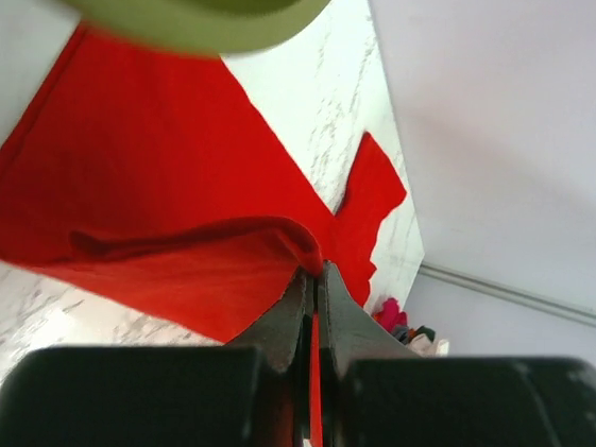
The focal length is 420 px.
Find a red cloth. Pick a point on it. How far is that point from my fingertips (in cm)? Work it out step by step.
Where the fingertips would meet: at (315, 272), depth: about 14.9 cm
Red cloth: at (140, 186), depth: about 28.1 cm
Forward = object depth - fingertip depth = 28.1 - 14.9 = 13.2 cm
Right of the fingertips: about -12.0 cm
Down from the fingertips: about -4.2 cm
Straight-line distance = sqrt(forward^2 + right^2 + down^2) = sqrt(13.2^2 + (-12.0)^2 + (-4.2)^2) = 18.3 cm
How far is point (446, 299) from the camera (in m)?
1.028
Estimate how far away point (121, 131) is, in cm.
26.0
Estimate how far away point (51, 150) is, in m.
0.226
